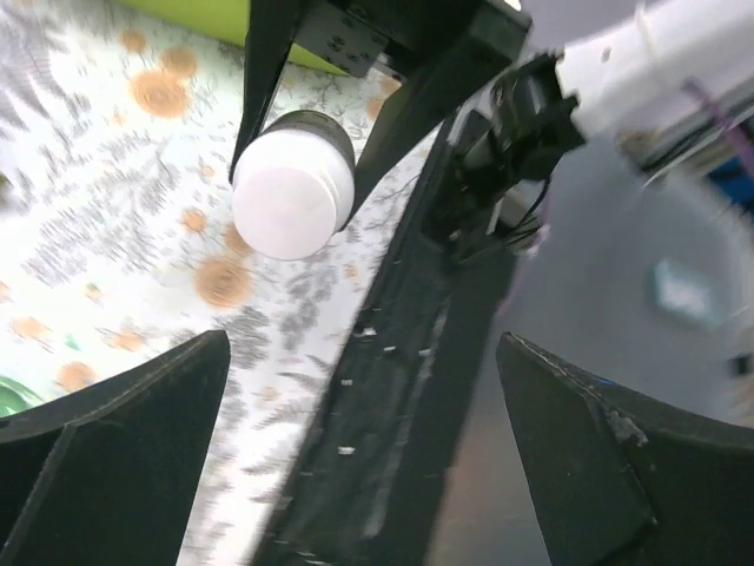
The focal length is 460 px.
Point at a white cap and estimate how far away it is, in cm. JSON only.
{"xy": [291, 177], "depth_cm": 16.5}
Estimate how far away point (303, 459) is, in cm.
34.1
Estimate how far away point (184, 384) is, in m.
0.12
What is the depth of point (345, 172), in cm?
18.9
